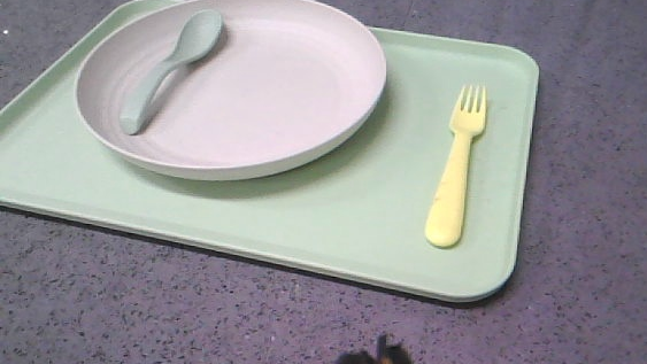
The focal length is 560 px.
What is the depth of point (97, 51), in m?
0.435
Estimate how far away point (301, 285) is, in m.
0.329
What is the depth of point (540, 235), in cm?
35.5
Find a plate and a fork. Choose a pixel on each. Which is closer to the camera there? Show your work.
Plate: at (276, 93), depth ≈ 44.4 cm
Fork: at (454, 168), depth ≈ 38.1 cm
Compare the depths: 38.1 < 44.4
Closer to the camera: fork
